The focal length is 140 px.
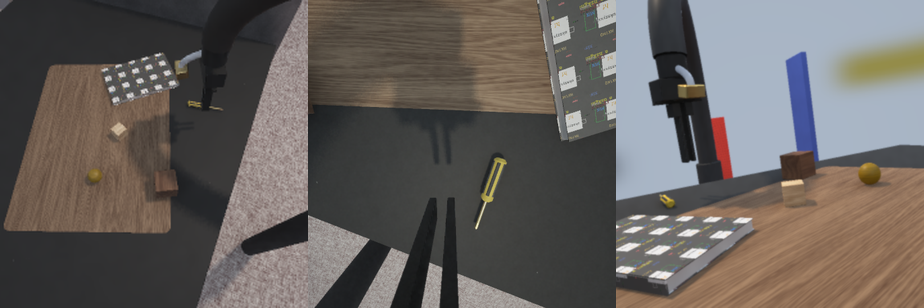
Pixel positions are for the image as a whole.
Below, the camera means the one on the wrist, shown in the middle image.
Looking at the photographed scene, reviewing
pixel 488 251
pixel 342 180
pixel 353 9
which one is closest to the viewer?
pixel 353 9

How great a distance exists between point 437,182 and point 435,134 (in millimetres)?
69

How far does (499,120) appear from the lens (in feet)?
0.651

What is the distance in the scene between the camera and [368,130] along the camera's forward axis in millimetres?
193

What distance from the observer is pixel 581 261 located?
0.779 feet

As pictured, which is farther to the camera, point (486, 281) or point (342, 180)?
point (486, 281)

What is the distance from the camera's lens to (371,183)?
0.670ft

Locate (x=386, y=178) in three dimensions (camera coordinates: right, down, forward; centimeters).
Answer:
(-11.3, 3.8, 20.4)

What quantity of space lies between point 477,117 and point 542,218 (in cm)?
18.5

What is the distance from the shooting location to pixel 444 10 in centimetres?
17.7

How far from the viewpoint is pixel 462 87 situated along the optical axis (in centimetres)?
19.0

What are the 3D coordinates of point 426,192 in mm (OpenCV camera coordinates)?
(-54, 60, 210)

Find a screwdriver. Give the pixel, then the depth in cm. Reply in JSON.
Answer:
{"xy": [491, 184], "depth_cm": 19.2}

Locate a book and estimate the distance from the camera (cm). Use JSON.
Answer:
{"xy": [592, 50], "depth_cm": 17.5}

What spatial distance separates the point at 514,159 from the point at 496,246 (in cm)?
14.6

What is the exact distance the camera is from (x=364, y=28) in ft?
0.576

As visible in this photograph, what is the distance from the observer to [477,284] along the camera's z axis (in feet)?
4.134

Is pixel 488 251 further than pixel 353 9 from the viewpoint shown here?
Yes

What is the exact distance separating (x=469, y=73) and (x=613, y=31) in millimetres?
156
